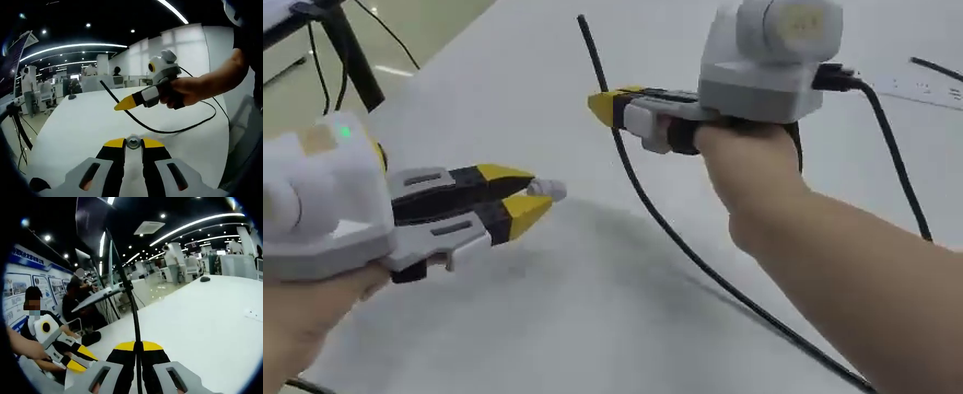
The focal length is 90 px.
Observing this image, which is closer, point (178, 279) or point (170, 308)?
point (170, 308)

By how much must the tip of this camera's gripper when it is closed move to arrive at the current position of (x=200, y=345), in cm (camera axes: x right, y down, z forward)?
(15.1, 5.0, 1.5)

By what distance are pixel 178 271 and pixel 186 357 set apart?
3.69m

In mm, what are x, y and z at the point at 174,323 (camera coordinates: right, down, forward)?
(133, 84, 266)

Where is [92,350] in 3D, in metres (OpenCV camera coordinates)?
(-0.153, 0.187, 0.249)

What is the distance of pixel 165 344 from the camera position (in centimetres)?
19.9

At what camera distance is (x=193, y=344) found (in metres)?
0.15

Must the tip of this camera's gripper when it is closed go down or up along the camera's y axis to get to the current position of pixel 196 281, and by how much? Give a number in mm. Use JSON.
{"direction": "up", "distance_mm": 206}

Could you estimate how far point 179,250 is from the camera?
3.36 m

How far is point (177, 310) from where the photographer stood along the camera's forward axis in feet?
1.08

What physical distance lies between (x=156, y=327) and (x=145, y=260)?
4.98 m

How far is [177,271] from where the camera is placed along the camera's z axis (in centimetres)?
316.0

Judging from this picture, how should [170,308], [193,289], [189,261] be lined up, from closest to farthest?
[170,308]
[193,289]
[189,261]

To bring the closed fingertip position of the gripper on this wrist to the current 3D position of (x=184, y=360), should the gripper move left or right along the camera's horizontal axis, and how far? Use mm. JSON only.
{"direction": "right", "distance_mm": 103}

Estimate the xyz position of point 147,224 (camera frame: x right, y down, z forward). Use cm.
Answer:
(42.2, -248.7, 210.6)

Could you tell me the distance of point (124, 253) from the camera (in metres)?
4.33

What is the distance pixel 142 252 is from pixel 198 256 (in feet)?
10.28

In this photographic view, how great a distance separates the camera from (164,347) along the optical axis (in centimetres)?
19.1

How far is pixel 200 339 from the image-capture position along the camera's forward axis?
0.15m

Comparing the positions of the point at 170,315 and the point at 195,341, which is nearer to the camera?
the point at 195,341

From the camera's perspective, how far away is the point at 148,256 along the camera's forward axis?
464.2 centimetres

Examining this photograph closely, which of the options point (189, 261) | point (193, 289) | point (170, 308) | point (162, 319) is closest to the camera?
point (162, 319)

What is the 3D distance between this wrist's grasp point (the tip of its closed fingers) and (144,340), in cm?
13.6

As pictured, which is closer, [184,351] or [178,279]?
[184,351]

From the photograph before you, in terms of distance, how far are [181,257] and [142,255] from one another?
2.19m

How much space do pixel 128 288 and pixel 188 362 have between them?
518mm

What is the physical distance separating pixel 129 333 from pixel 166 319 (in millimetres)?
149
